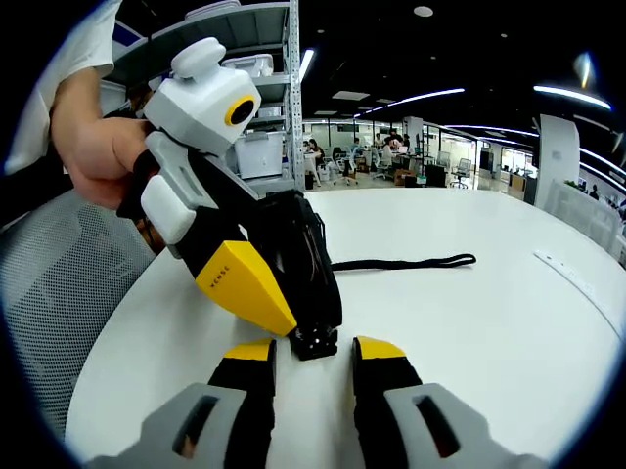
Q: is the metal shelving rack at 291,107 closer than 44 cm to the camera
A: nope
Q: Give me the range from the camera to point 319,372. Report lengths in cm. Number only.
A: 10.5
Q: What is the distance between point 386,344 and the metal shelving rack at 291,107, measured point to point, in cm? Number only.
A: 99.1
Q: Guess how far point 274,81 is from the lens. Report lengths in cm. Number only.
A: 73.0
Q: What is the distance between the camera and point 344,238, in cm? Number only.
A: 26.8
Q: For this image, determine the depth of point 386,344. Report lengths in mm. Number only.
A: 91
